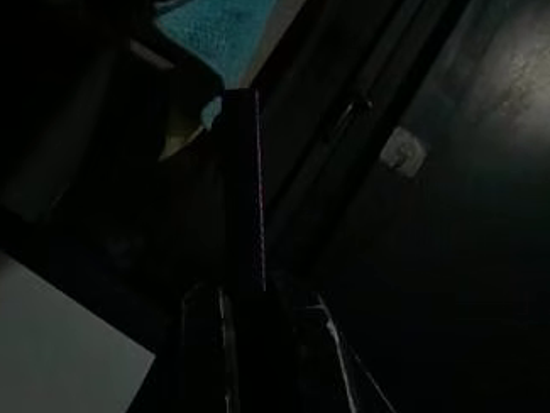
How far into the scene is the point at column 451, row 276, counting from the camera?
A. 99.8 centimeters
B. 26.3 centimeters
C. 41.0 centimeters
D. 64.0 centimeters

A

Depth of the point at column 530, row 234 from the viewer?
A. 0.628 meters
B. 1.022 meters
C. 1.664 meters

B

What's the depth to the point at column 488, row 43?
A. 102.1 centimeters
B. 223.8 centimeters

A

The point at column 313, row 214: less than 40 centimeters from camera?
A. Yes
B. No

B

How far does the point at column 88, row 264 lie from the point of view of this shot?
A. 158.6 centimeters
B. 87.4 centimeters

B

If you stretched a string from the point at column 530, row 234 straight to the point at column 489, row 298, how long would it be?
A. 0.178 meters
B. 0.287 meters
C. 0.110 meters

C

